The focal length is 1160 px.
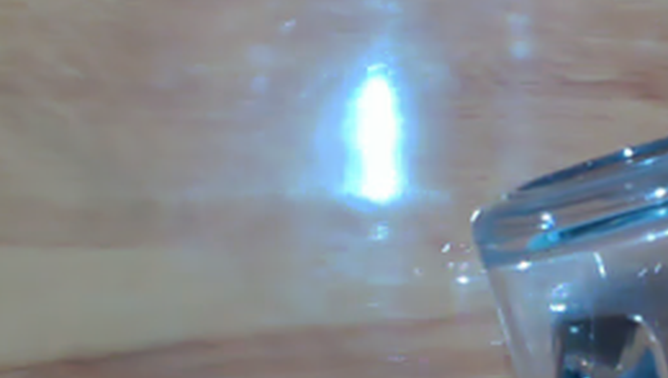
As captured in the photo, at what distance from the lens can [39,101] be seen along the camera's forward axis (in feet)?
1.362

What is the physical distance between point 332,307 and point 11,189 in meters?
0.122

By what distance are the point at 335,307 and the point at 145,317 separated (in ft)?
0.220

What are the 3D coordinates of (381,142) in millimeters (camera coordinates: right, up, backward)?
(16, 16, -402)

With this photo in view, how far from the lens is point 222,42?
0.410 meters

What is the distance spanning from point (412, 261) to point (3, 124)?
0.153 metres

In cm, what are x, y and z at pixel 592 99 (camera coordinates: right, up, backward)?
(8.7, 3.0, -39.6)

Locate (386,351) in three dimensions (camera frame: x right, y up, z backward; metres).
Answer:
(0.018, -0.056, -0.396)

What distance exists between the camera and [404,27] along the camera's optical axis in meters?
0.404

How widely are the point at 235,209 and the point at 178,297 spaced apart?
36mm

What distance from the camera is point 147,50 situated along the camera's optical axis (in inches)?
16.25

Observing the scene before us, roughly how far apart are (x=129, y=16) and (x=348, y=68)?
0.079 meters

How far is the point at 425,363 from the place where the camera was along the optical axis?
394 millimetres

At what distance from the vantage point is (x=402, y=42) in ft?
1.325

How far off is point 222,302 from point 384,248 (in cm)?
5.9

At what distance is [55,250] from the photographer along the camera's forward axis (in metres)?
0.410

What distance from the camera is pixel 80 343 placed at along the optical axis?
0.406m

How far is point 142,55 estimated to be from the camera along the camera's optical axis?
413 mm
